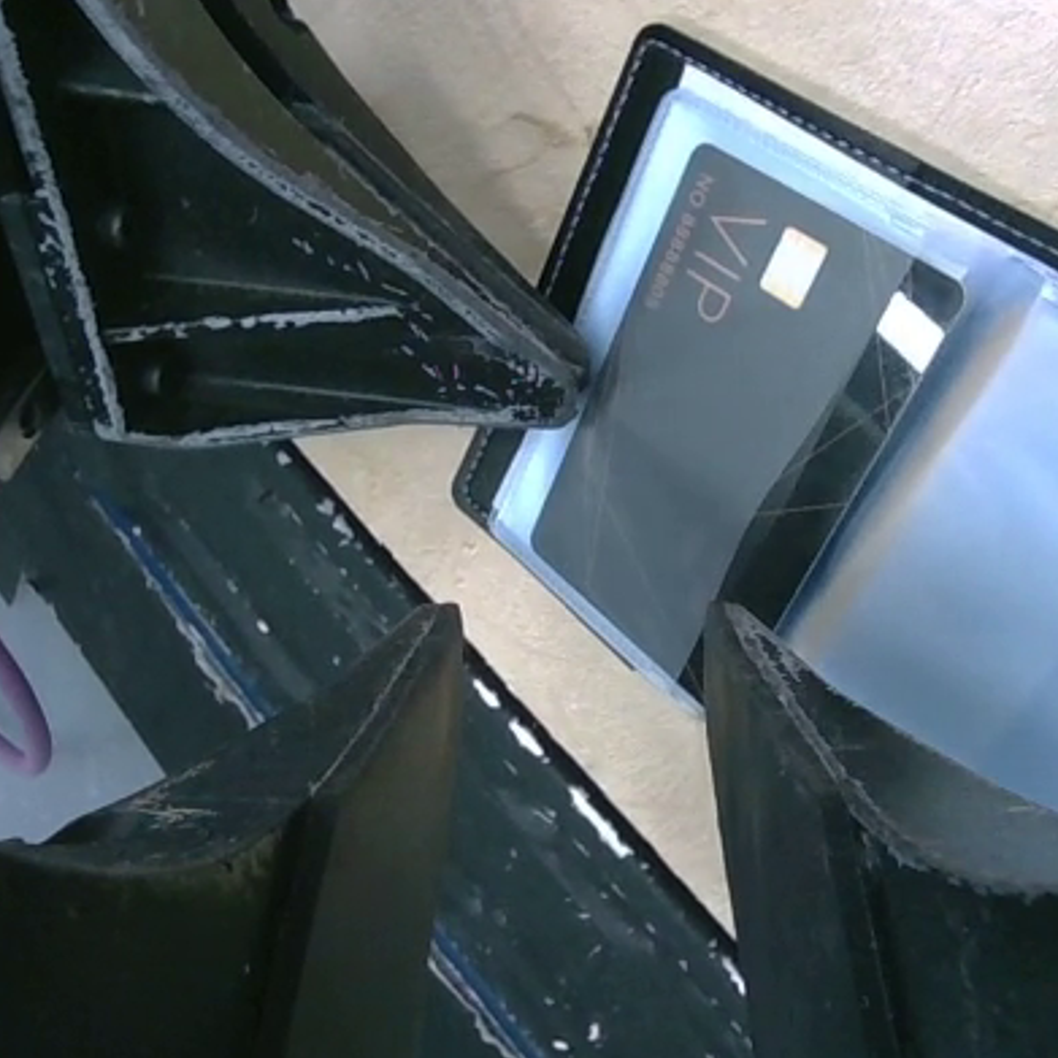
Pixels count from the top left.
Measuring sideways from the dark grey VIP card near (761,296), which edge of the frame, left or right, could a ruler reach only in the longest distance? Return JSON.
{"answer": "left"}
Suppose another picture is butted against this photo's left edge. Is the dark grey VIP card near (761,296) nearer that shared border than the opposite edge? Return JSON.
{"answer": "no"}
